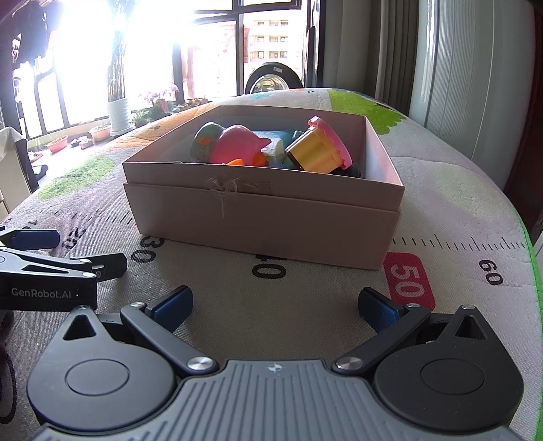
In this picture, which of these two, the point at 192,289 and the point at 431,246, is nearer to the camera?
the point at 192,289

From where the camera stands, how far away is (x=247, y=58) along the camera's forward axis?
6.934ft

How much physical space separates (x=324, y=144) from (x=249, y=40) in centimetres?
255.2

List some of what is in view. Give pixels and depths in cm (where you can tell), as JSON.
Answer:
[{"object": "pink box", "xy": [264, 217], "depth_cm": 16.2}, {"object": "pink pig", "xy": [237, 144], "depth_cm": 20.5}, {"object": "window sill", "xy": [81, 132]}, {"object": "yellow cup", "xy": [316, 149], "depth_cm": 20.7}]

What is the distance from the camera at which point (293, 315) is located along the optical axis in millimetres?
146

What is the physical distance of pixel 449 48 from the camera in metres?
0.347

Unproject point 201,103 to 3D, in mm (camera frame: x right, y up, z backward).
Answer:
(-779, 1338, -2363)

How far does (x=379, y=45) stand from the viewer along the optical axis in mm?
557

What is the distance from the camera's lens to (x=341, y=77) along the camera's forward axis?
698mm

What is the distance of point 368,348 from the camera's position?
0.205ft

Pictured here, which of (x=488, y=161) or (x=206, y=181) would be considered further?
(x=488, y=161)

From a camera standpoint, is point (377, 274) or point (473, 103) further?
point (473, 103)

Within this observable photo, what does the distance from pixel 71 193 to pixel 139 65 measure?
2.847m

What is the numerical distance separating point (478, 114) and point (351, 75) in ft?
1.436

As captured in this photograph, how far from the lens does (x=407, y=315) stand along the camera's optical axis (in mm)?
77

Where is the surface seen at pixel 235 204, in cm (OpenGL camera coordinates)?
(-2.5, 1.6, -16.1)

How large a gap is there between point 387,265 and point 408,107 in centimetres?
67.3

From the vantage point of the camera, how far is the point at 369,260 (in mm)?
167
